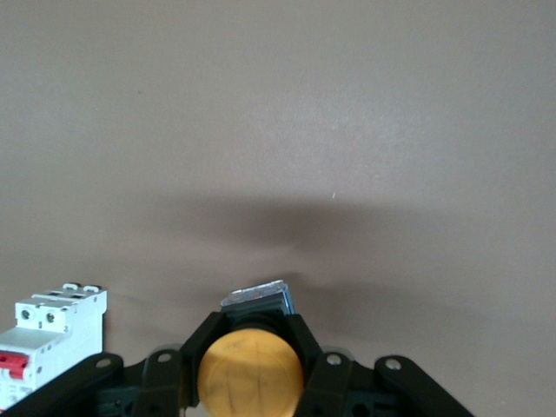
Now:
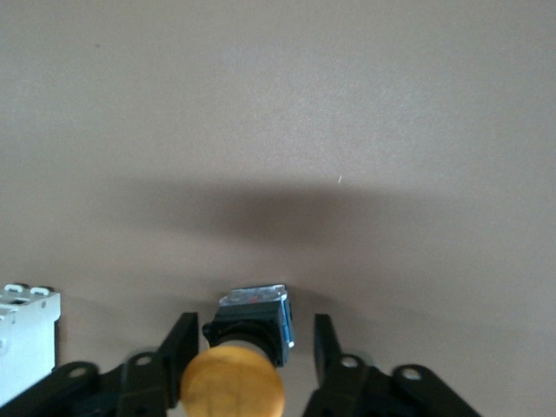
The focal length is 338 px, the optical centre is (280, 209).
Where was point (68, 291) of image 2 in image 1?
[113, 289]
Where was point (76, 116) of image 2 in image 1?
[122, 147]
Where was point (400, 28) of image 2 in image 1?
[379, 75]
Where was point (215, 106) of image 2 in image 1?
[233, 138]
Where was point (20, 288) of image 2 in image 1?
[75, 287]
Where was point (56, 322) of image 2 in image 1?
[103, 315]
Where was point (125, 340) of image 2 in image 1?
[159, 329]
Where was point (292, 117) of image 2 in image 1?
[294, 146]
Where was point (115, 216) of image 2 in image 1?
[152, 227]
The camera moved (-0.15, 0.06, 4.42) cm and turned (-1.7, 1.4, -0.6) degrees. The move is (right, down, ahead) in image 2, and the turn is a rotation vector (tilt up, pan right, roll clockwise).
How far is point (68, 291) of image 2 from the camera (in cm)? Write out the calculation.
Match in image 1: (113, 289)
Lens distortion: small
With the camera's turn undone = (113, 289) rotated by (1.7, -1.4, 0.6) degrees = (103, 278)
Parallax in x = 103 - 68 = 35 px
Pixels from centre = 103 - 280 = -177 px
Depth = (focal length * move right - pixels from centre * move ahead) / parallax = (338 * (-0.15) - (-177) * 4.42) / 35 = (-50.7 - (-782.34)) / 35 = 731.64 / 35 = 20.9 cm
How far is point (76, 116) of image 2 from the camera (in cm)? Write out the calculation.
Match in image 1: (122, 147)
Lens distortion: small
With the camera's turn undone = (122, 147) rotated by (1.7, -1.4, 0.6) degrees = (112, 134)
Parallax in x = 112 - 76 = 36 px
Pixels from centre = 112 - 280 = -168 px
Depth = (focal length * move right - pixels from centre * move ahead) / parallax = (338 * (-0.15) - (-168) * 4.42) / 36 = (-50.7 - (-742.56)) / 36 = 691.86 / 36 = 19.2 cm
